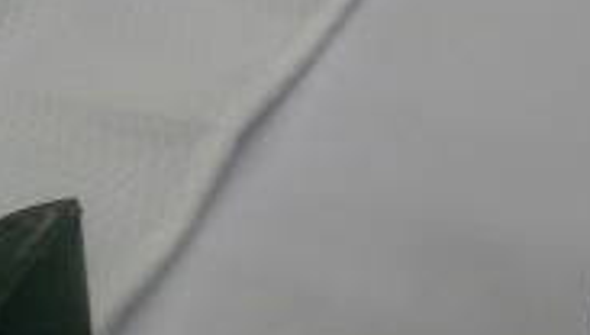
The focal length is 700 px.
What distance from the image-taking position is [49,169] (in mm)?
235

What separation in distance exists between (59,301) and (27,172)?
0.522 ft

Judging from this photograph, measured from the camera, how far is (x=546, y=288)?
0.173 metres

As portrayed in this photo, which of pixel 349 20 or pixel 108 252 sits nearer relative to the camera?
pixel 108 252

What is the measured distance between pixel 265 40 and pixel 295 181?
3.00 inches

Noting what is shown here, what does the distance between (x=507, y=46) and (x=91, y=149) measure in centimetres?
14.7

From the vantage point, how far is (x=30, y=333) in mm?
79

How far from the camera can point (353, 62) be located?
0.252 meters

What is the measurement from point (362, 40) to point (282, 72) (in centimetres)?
3.3

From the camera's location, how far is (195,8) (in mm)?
293

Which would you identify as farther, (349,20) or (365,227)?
(349,20)

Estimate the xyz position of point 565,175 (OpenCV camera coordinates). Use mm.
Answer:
(77, 2, 199)

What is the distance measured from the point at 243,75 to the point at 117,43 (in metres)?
0.061

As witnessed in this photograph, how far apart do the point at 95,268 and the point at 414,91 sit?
11.7 cm

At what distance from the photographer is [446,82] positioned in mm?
237

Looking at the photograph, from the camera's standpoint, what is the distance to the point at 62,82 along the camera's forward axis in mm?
269

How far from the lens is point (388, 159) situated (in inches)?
8.46

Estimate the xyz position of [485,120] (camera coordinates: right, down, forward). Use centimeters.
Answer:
(6.0, -1.4, 22.0)

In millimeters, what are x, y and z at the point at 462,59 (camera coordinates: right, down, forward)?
(58, -37, 244)

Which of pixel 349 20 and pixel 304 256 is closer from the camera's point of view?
pixel 304 256

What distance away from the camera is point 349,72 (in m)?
0.248
